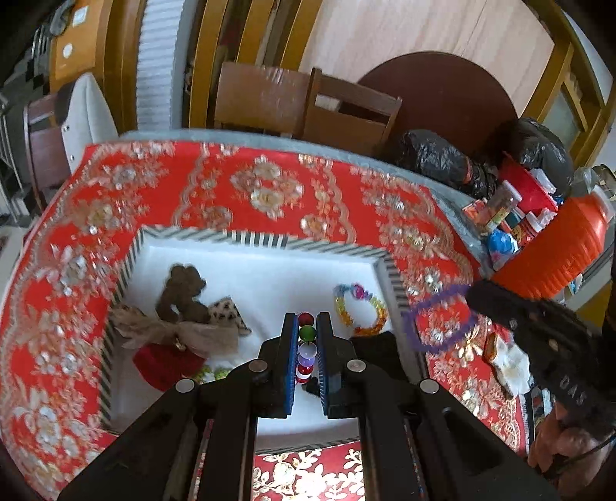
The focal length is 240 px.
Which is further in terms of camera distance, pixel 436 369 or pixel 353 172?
pixel 353 172

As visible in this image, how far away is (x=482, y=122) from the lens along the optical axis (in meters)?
0.871

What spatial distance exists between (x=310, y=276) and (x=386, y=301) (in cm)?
11.1

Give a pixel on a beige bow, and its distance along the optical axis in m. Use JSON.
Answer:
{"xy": [173, 332], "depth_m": 0.181}

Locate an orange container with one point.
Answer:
[554,251]

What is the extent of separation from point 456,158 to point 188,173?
920 mm

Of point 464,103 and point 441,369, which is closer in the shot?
point 441,369

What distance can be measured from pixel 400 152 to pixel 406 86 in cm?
39.3

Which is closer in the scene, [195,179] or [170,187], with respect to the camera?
[170,187]

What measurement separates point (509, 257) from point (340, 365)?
0.629 metres

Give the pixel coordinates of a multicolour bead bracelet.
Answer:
(306, 347)

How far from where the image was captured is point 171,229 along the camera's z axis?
0.788 feet

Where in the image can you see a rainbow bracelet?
(360, 308)

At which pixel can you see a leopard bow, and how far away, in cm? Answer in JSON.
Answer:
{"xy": [227, 310], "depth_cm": 23.5}

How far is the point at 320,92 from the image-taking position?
70.7 centimetres

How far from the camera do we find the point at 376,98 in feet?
2.440

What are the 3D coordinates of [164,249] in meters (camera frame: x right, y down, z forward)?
(-0.179, -0.012, 0.255)

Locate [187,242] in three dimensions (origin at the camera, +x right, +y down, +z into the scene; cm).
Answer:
(-14.6, -1.9, 25.8)

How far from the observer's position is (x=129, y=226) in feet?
0.862

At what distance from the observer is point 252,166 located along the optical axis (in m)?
0.416

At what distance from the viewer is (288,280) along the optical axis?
284 mm

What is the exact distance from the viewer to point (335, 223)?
37.9 centimetres

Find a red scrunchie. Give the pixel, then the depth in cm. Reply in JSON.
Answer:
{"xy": [166, 364], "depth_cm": 15.9}
